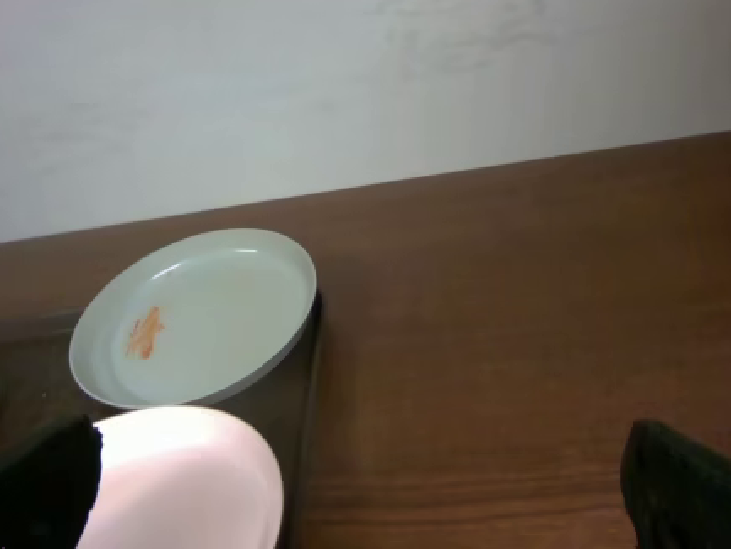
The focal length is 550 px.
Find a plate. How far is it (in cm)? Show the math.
Position in the image: (191, 323)
Edges: (77, 381), (312, 264)
Size in the image = √((312 − 77)² + (381 − 264)²) = 263 px
Actual size ≈ 18.5 cm
Distance = focal length × actual size / size in the image = 550 × 18.5 / 263 = 38.7 cm
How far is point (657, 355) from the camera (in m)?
0.324
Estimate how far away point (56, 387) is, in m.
0.403
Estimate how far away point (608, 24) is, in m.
0.528
